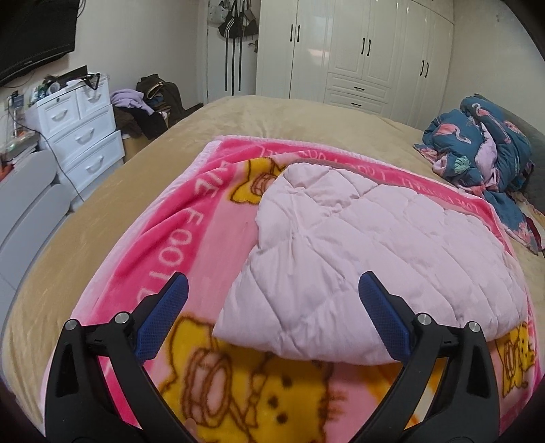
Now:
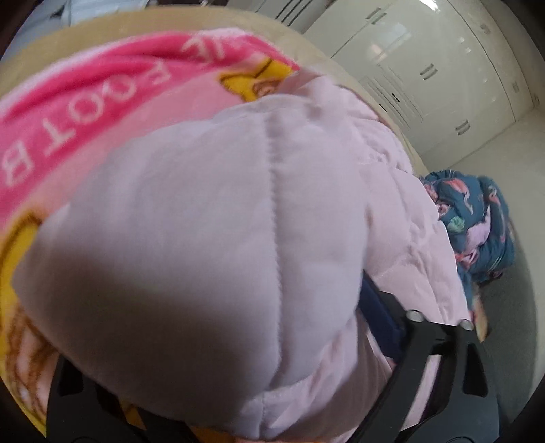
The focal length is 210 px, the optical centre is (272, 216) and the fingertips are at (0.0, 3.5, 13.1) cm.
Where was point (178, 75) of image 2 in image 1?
[206, 211]
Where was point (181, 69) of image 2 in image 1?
[204, 205]
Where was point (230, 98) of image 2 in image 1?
[243, 208]
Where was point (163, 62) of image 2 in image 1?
[191, 207]
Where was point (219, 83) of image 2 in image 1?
[231, 201]
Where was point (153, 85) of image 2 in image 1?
[198, 226]
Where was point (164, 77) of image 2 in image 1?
[200, 217]
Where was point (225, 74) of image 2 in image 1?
[231, 193]
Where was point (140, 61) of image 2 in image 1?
[178, 214]
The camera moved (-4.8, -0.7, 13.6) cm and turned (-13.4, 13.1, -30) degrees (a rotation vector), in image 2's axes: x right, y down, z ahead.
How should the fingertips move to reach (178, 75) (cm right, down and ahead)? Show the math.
Match in image 1: (206, 211)
Lens distortion: too large to triangulate
Depth: about 17.9 cm
Right of the camera: about -10.5 cm
Down from the camera: about -15.8 cm
From the fingertips = (right, down, depth) - fingertips = (-10.5, -15.8, 17.9) - (0.0, 3.5, 13.1) = (-10.5, -19.3, 4.8) cm
Is that point where the fingertips would close? no
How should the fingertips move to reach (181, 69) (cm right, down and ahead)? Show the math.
Match in image 1: (204, 205)
Lens distortion: too large to triangulate
Depth: about 18.5 cm
Right of the camera: about -10.7 cm
Down from the camera: about -17.4 cm
From the fingertips = (right, down, depth) - fingertips = (-10.7, -17.4, 18.5) - (0.0, 3.5, 13.1) = (-10.7, -20.9, 5.4) cm
Is that point where the fingertips would close? no
